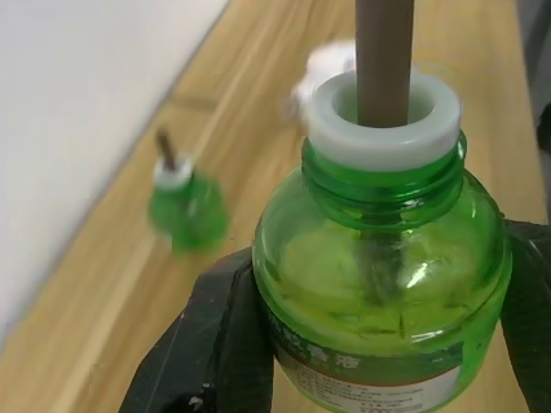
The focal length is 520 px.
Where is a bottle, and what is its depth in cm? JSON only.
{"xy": [382, 250], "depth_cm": 7.4}
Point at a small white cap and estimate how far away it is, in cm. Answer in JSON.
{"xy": [170, 180], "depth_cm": 27.4}
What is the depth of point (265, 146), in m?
0.33
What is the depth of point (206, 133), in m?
0.35
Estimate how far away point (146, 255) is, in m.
0.28
